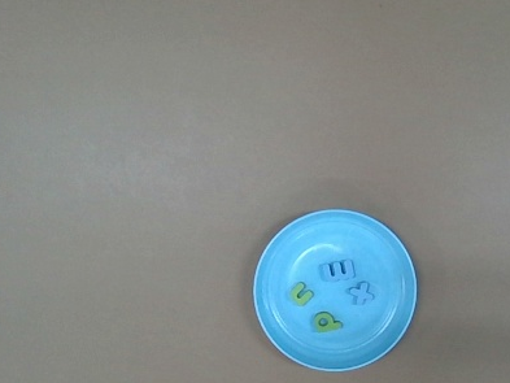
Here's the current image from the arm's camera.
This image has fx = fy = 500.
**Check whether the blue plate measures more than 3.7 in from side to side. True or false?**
True

